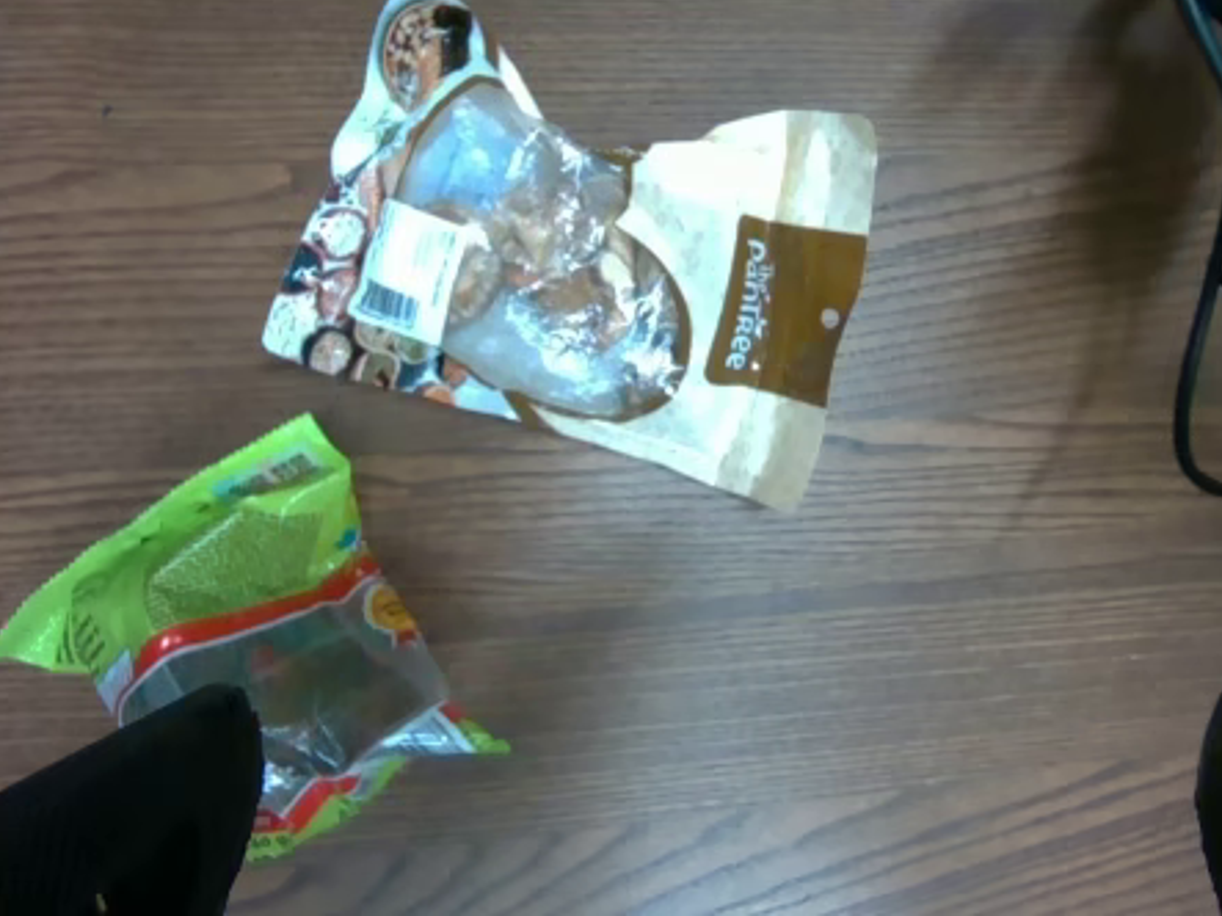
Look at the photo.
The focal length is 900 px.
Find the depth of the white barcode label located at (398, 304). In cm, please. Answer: That's 34.5cm.
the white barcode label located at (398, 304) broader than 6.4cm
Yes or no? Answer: No
